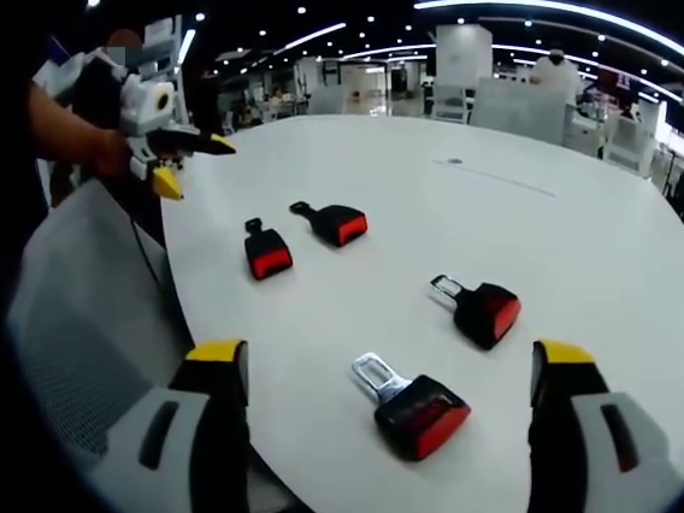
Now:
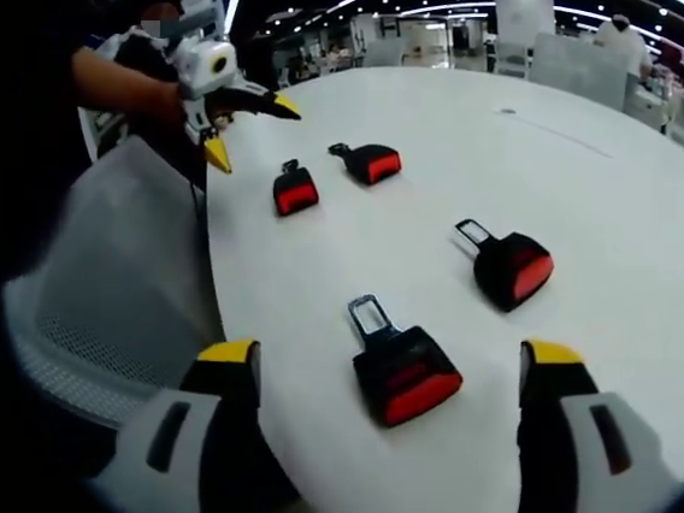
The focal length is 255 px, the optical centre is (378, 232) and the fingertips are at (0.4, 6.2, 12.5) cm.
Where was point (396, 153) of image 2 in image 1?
[363, 215]
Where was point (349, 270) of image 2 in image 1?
[341, 332]
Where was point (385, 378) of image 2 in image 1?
[409, 420]
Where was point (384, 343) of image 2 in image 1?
[397, 394]
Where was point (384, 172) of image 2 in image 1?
[353, 234]
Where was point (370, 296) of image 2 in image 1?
[371, 356]
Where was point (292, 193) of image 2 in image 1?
[267, 257]
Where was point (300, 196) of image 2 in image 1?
[276, 261]
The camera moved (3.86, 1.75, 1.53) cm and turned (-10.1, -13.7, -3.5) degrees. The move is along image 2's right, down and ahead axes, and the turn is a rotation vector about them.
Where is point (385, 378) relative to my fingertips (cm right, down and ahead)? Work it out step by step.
In image 1: (409, 420)
Lens distortion: significant, but it mostly cancels in the depth
With the camera's turn undone = (409, 420) rotated by (10.1, 13.7, 3.5) degrees = (457, 368)
Disparity in x = 457 - 385 = 72 px
Pixels from centre = 457 - 378 = 79 px
Depth = (focal length * move right - pixels from centre * move ahead) / disparity = (255 * 3.86 - 79 * 1.53) / 72 = (984.3 - 120.87) / 72 = 863.43 / 72 = 12.0 cm
Right of the camera ≈ 0.4 cm
Down from the camera ≈ 7.8 cm
Offset = (right, down, depth) - fingertips = (0.4, 7.8, 12.0) - (0.4, 6.2, 12.5) = (0.0, 1.6, -0.5) cm
Between the fingers? maybe
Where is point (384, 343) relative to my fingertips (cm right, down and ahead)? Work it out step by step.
In image 1: (397, 394)
Lens distortion: significant, but it mostly cancels in the depth
With the camera's turn undone = (397, 394) rotated by (10.1, 13.7, 3.5) degrees = (448, 344)
Disparity in x = 448 - 384 = 64 px
Pixels from centre = 448 - 378 = 70 px
Depth = (focal length * move right - pixels from centre * move ahead) / disparity = (255 * 3.86 - 70 * 1.53) / 64 = (984.3 - 107.1) / 64 = 877.2 / 64 = 13.7 cm
Right of the camera ≈ 0.3 cm
Down from the camera ≈ 6.4 cm
Offset = (right, down, depth) - fingertips = (0.3, 6.4, 13.7) - (0.4, 6.2, 12.5) = (-0.1, 0.2, 1.2) cm
Between the fingers? maybe
